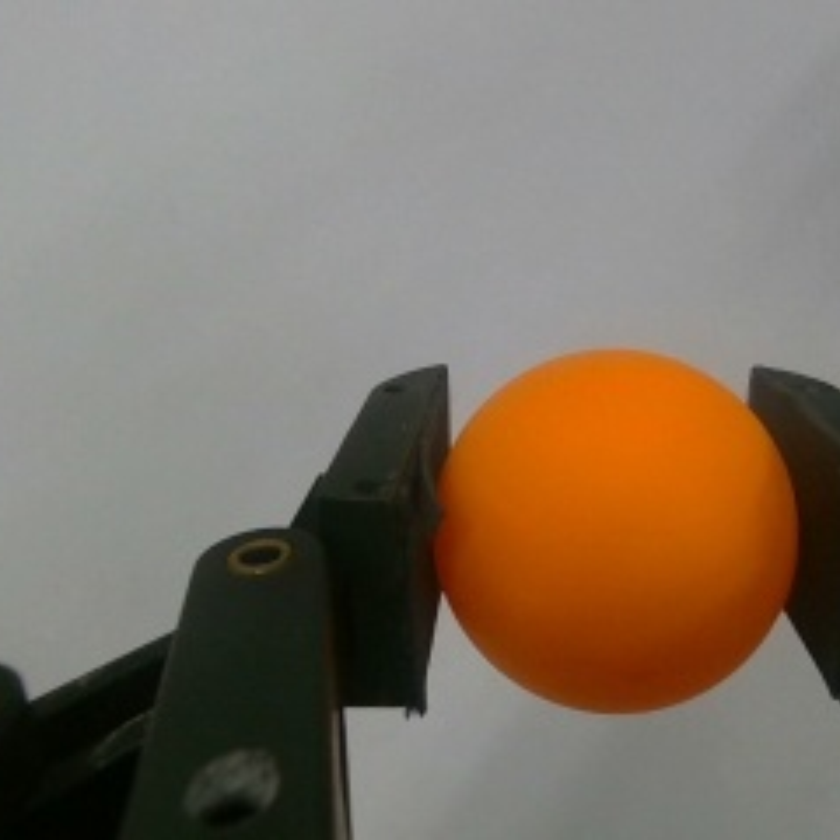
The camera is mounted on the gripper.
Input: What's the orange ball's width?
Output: 1.6 in.
